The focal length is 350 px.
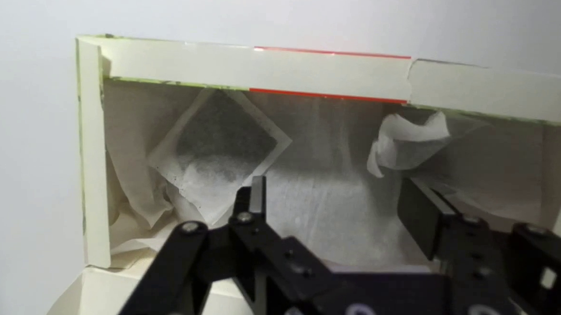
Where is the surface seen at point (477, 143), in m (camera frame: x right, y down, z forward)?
(0.116, -0.008, 0.209)

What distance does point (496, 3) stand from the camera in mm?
251

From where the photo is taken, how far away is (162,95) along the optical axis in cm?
23.0

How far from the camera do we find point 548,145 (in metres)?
0.19

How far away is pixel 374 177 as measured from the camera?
0.21 meters

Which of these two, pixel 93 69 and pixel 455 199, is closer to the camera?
pixel 93 69

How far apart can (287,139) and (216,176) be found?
5.5cm

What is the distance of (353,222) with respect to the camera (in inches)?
8.32

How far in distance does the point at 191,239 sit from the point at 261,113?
0.414 ft

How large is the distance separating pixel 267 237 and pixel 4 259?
1.292 ft

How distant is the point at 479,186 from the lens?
0.21 metres

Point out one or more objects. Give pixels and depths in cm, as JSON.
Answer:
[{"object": "square teabag", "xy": [228, 140], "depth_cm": 22.8}]

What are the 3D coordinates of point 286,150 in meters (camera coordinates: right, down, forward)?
(0.003, -0.004, 0.219)

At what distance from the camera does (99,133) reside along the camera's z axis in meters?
0.18

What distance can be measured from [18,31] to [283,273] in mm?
342

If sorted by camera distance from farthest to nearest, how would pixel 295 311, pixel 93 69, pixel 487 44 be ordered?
pixel 487 44, pixel 93 69, pixel 295 311

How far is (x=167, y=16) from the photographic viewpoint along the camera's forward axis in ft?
0.92

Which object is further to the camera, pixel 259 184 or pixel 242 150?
pixel 242 150
